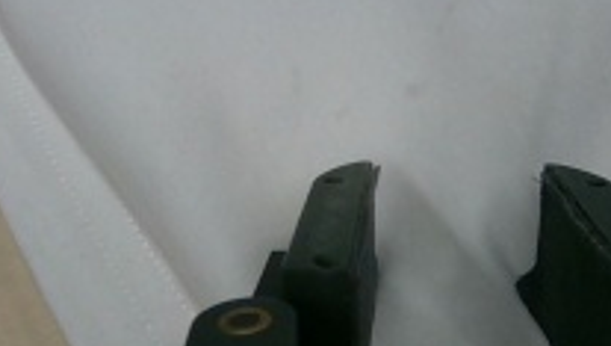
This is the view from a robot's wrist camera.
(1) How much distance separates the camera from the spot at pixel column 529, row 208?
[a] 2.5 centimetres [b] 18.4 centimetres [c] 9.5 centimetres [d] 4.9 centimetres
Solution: c
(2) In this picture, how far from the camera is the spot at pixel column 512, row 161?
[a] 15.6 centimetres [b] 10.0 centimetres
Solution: b
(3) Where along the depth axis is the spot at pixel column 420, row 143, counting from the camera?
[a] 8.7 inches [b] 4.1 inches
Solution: b
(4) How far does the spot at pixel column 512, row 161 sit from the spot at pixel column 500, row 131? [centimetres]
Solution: 0.6 centimetres
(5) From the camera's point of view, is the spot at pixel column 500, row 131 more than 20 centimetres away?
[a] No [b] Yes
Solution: a
